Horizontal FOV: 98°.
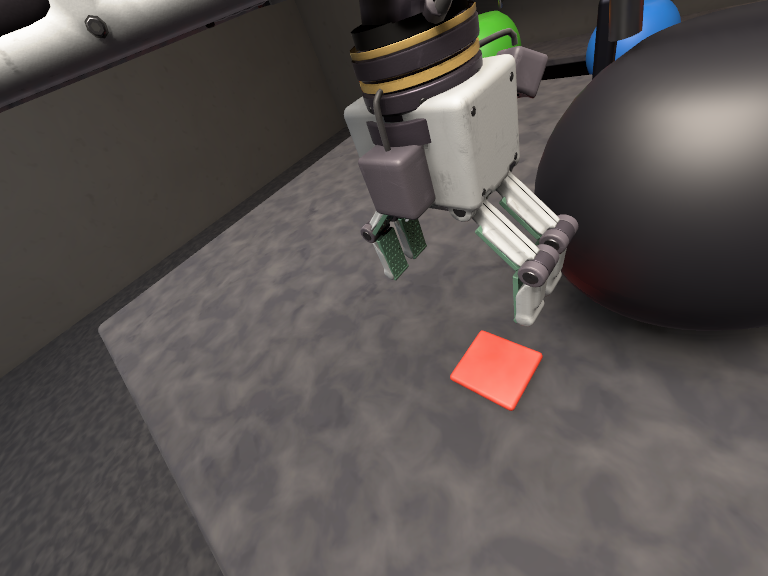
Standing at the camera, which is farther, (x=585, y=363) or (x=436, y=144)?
(x=585, y=363)

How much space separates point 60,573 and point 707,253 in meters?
1.953

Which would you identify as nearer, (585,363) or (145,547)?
(585,363)

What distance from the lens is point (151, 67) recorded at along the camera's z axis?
2.437m

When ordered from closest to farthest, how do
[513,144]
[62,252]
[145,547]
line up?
[513,144]
[145,547]
[62,252]

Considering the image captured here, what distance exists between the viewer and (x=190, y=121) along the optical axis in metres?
2.701

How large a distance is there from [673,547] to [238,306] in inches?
23.15

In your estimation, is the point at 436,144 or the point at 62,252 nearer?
the point at 436,144

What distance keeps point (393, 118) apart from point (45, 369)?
3075 millimetres

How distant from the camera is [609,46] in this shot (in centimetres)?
48.3

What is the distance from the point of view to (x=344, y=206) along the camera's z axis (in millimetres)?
712

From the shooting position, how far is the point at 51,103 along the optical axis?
6.997 feet

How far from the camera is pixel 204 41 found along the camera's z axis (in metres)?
2.623

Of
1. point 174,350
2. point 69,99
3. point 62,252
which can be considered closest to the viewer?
point 174,350

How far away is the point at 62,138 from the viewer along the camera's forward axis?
2.210 meters

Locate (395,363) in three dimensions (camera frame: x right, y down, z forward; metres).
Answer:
(0.014, 0.089, 0.392)

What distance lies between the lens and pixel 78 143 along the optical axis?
2.270 m

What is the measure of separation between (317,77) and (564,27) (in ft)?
7.607

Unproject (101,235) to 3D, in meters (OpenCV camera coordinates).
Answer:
(-2.110, -0.392, 2.491)

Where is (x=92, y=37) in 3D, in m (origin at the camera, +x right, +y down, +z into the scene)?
(-0.095, -0.082, 0.109)

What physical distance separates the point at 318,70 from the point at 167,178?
1835 millimetres

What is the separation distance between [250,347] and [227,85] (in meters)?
3.151

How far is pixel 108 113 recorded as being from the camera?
2338mm
